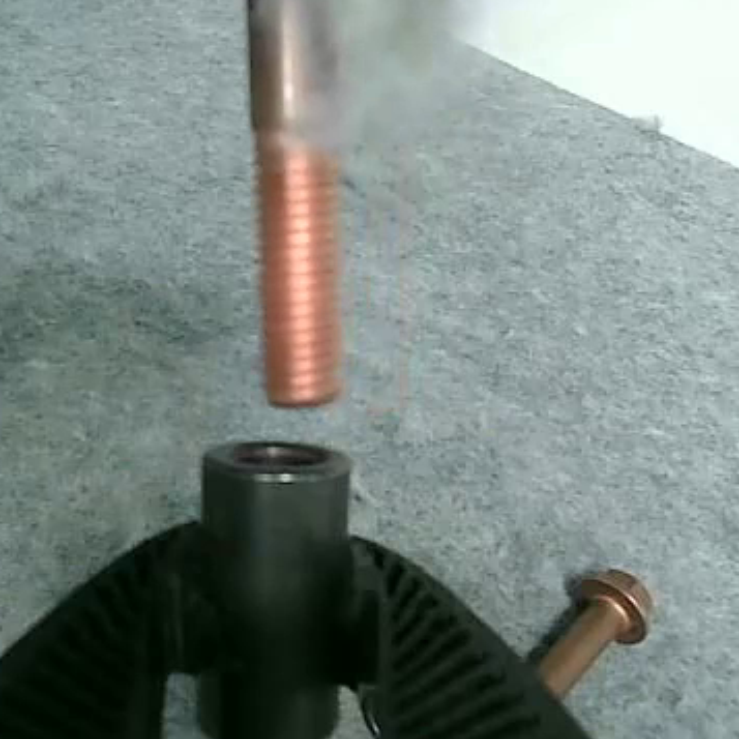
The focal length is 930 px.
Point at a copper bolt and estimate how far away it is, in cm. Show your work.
Location: (619, 603)
Endpoints: (542, 658), (644, 587)
Apparent size = sqrt((644 - 542)^2 + (658 - 587)^2) = 124 px
Real size: about 3.1 cm
Depth = focal length * real size / apparent size = 930 * 3.1 / 124 = 23.2 cm
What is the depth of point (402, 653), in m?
0.10
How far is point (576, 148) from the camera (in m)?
0.43
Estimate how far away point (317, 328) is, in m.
0.10
